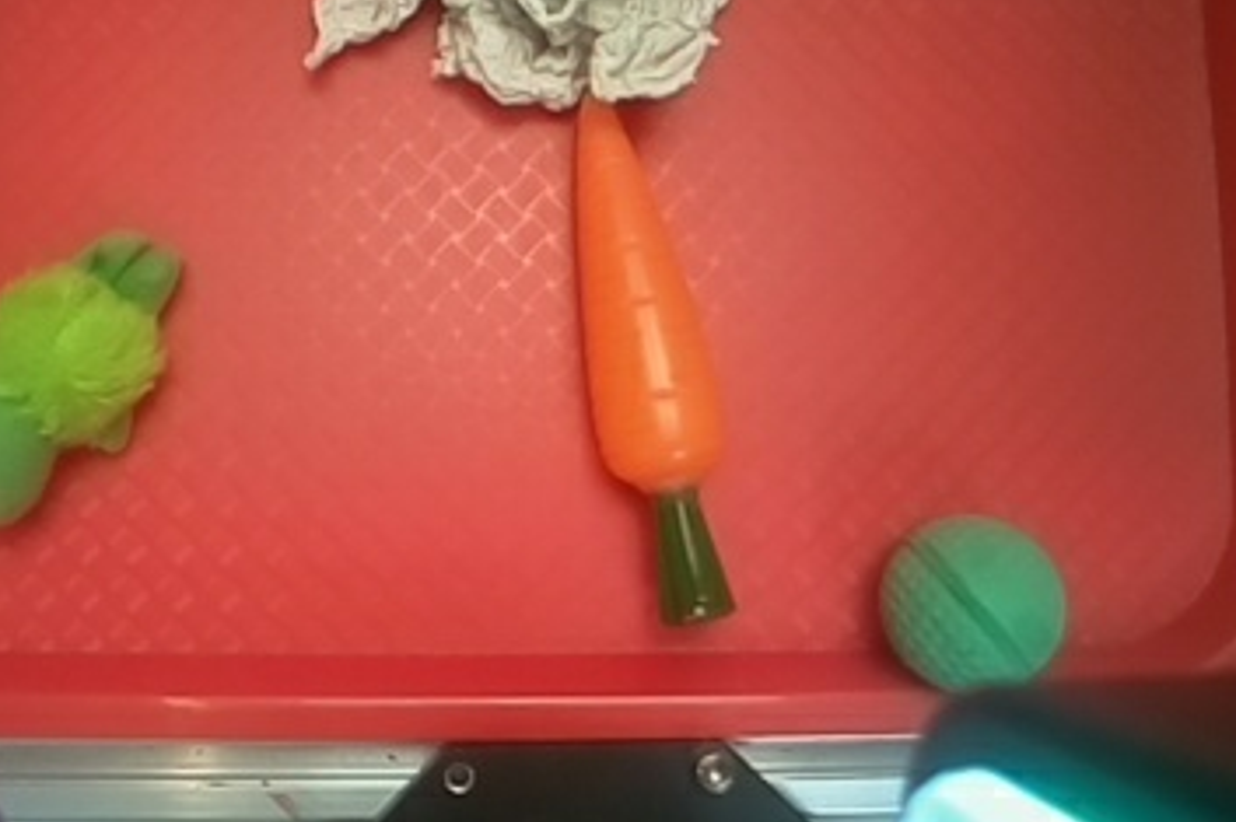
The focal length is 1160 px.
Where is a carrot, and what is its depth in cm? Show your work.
Location: (649, 330)
Endpoints: (586, 370), (707, 352)
Apparent span = √((707 - 586)² + (370 - 352)²) = 122 px
True span ≈ 2.8 cm
Depth = focal length × true span / apparent span = 1160 × 2.8 / 122 = 26.6 cm
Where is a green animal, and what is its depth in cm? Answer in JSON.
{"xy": [47, 379], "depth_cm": 24.8}
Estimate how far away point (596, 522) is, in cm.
28.1
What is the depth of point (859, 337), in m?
0.286
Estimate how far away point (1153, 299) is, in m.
0.289
